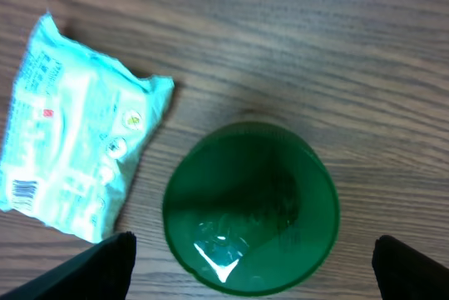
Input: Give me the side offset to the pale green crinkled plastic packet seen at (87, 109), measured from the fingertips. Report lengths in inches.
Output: 3.7 in to the left
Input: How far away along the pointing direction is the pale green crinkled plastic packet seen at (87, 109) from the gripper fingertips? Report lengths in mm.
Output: Approx. 71 mm
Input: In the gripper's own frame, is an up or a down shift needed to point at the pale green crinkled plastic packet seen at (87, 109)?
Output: Up
